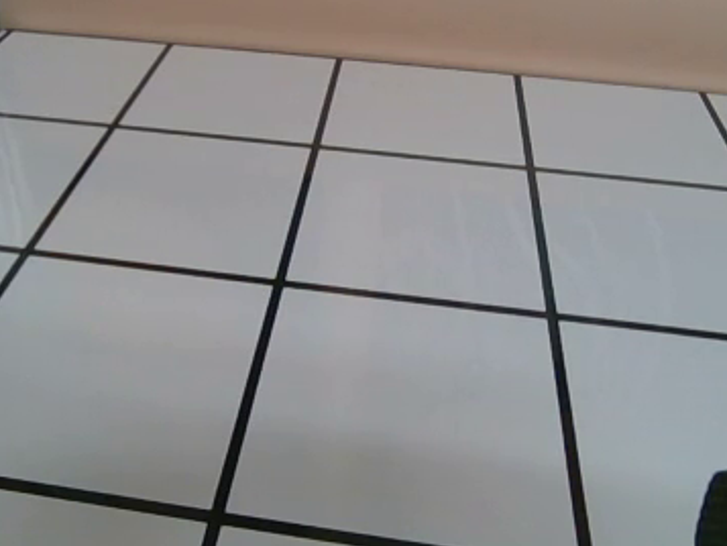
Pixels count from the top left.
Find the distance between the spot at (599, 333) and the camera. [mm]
~292 mm
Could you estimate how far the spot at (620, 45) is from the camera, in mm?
~470 mm
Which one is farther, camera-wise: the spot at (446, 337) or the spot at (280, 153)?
The spot at (280, 153)
